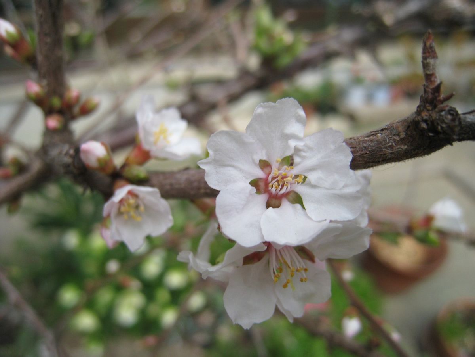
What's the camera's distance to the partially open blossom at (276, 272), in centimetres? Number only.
5.6
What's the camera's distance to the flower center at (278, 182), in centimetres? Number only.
5.7
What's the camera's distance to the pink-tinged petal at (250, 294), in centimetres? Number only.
5.5
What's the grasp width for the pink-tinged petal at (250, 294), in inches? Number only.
0.3
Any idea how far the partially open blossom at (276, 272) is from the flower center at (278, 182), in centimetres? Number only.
1.3
